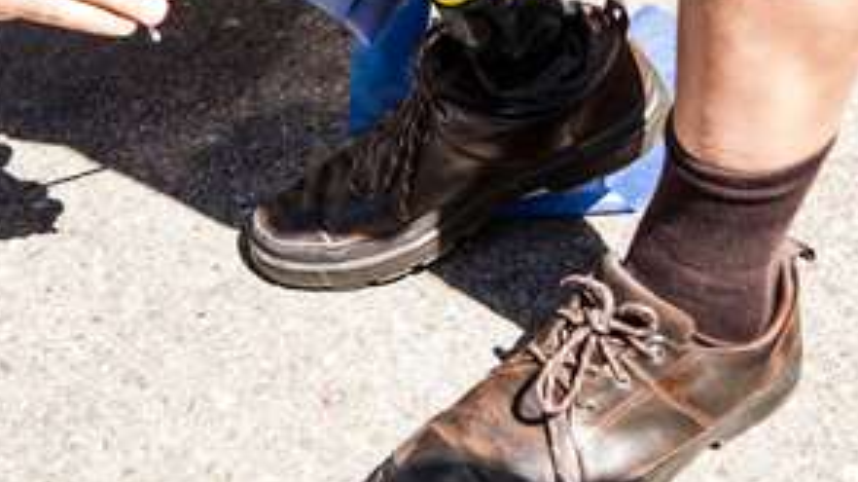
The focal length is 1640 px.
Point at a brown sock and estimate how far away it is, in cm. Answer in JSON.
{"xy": [719, 241], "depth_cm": 88.6}
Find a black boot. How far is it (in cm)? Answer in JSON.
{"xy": [468, 141], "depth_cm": 101.4}
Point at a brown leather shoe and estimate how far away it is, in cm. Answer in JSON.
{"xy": [585, 419], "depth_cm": 91.3}
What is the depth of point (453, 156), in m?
1.024
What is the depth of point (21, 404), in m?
1.000
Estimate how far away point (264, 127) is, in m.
1.165
